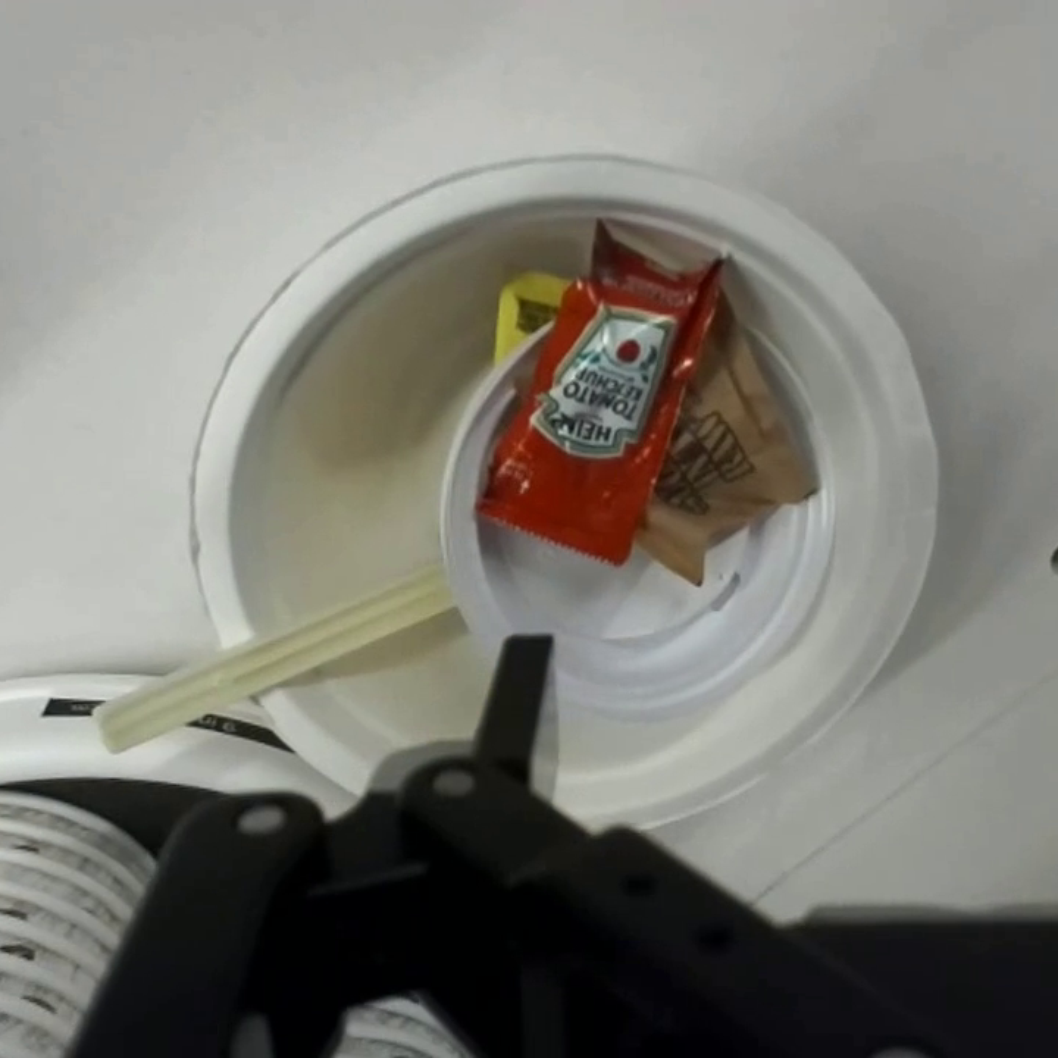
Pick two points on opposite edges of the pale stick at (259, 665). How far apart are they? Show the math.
Actual size: about 7.1 cm
Endpoints: (98, 733), (449, 586)
Size in pixels = sqrt((449 - 98)^2 + (733 - 586)^2) = 381 px
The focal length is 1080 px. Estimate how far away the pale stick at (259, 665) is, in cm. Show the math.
Distance from the camera = focal length * actual size / size in pixels = 1080 * 7.1 / 381 = 20.1 cm
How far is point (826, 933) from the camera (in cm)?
9.2
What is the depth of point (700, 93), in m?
0.240
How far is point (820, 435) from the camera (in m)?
0.241
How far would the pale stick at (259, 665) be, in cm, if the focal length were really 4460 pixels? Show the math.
Distance from the camera = focal length * actual size / size in pixels = 4460 * 7.1 / 381 = 83.1 cm
